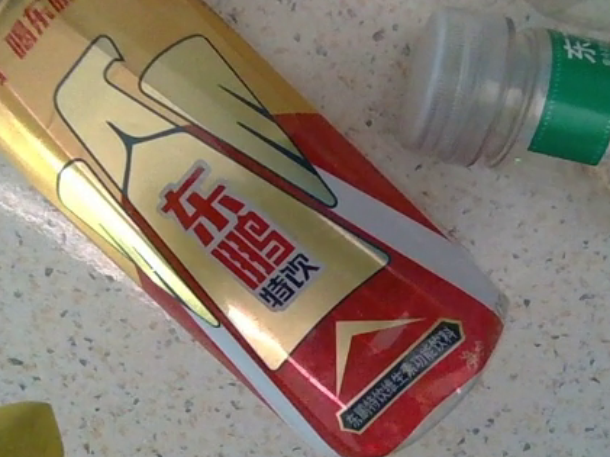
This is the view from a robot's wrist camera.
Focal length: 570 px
Robot, how far forward along the gripper's pointing direction is the gold-and-red bottle at (226, 227) from your fingertips? -> about 4.4 centimeters
So if I just push forward from here, do I pass within 1 centimeter of the gold-and-red bottle at (226, 227)? -> nope
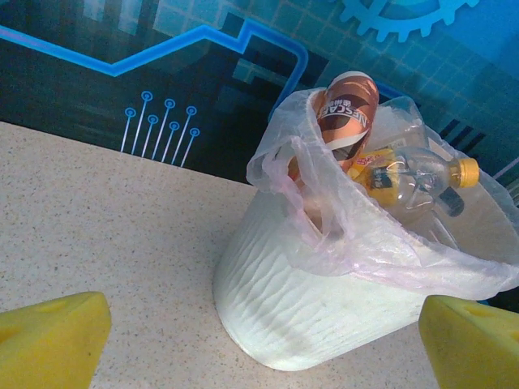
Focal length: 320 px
Robot, how far forward along the gripper's pointing direction is the bin at (300, 299) from your fingertips? -> about 16.6 centimeters
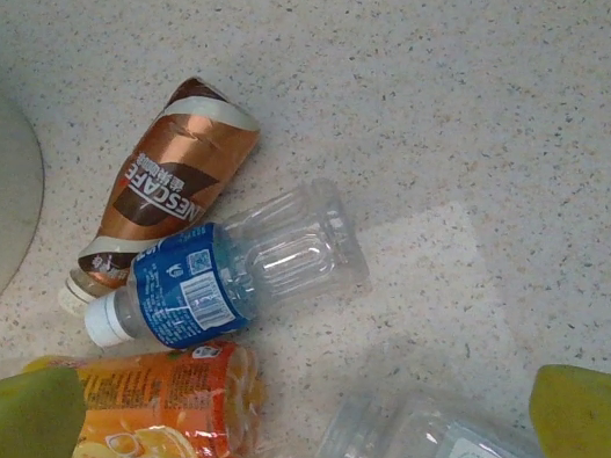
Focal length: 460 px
Robot, how far forward along the gripper's pointing direction is the blue-label bottle at (239, 274) from your fingertips? -> about 12.9 centimeters
